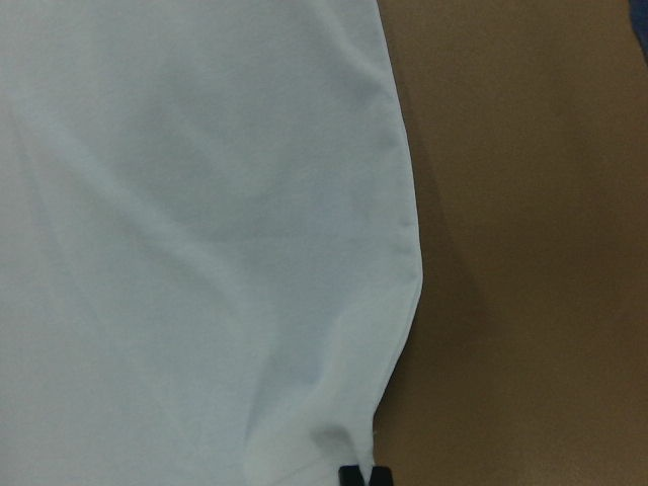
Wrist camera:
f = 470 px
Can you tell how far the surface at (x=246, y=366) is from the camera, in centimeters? Around 22.8 centimeters.
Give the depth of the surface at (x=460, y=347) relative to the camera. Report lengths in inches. Around 8.5 inches.
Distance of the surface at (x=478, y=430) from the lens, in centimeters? Maybe 21.5 centimeters.
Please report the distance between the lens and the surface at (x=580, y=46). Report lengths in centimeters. 21.1 centimeters or so.
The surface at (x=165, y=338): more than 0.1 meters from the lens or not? Yes.
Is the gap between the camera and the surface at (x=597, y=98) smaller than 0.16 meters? No.
